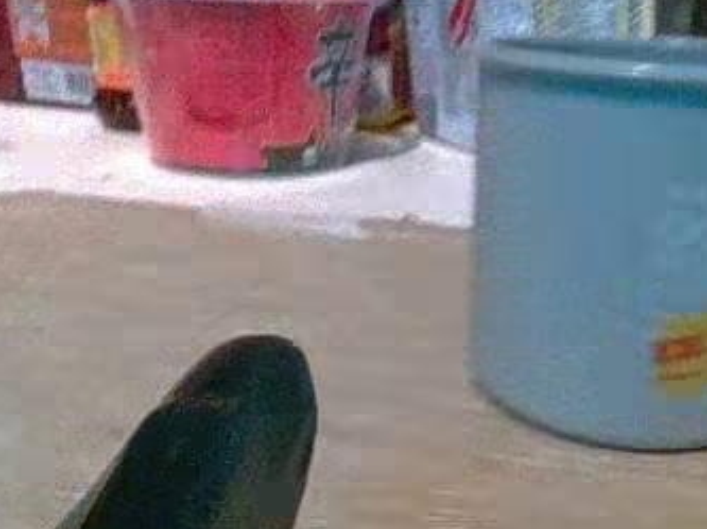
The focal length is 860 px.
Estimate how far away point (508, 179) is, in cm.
17.5
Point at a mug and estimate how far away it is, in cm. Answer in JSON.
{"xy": [654, 173], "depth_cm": 16.0}
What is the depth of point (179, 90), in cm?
39.1
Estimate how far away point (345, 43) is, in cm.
40.1
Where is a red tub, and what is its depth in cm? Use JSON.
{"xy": [247, 73], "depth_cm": 38.3}
